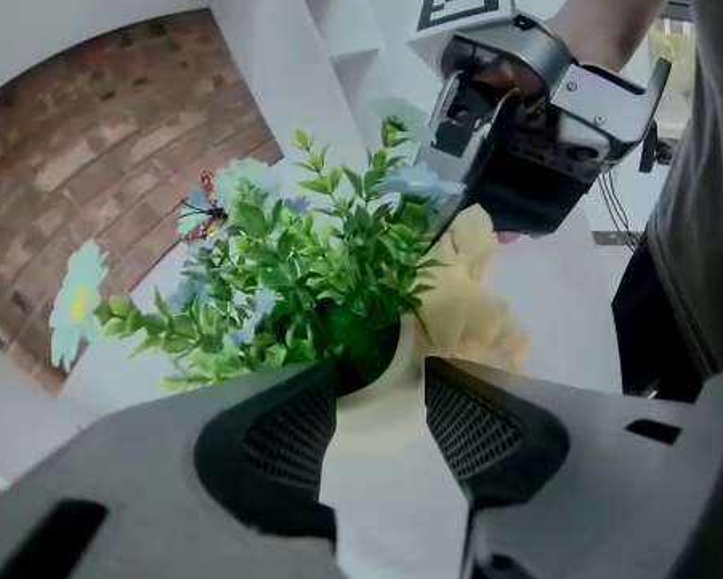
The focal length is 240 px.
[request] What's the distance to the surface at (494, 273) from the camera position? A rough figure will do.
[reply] About 21 cm.
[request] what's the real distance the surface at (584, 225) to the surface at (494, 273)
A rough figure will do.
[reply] About 12 cm.
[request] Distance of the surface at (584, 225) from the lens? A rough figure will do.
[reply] About 19 cm.
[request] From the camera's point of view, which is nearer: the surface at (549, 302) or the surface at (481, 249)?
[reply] The surface at (481, 249).
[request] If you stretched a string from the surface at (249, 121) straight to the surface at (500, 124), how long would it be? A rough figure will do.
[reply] About 67 cm.
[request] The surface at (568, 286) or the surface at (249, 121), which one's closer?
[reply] The surface at (568, 286).
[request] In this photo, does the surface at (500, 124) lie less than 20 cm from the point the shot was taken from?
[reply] Yes.
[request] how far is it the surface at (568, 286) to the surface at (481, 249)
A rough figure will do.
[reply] About 12 cm.
